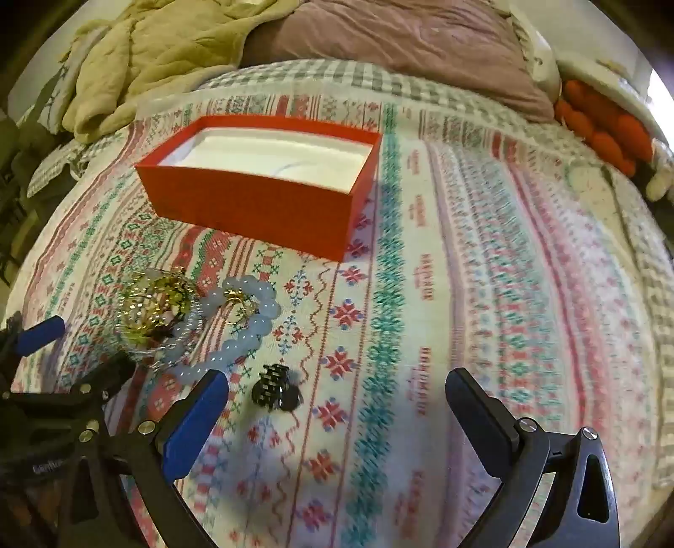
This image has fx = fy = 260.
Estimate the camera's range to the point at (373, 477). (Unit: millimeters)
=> 105 mm.
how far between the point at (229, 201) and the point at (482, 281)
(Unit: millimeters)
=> 177 mm.
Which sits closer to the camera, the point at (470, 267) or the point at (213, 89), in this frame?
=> The point at (470, 267).
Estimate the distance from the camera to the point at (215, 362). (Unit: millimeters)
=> 130 mm.
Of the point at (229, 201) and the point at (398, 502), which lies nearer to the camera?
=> The point at (398, 502).
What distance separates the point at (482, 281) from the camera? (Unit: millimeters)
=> 162 mm.
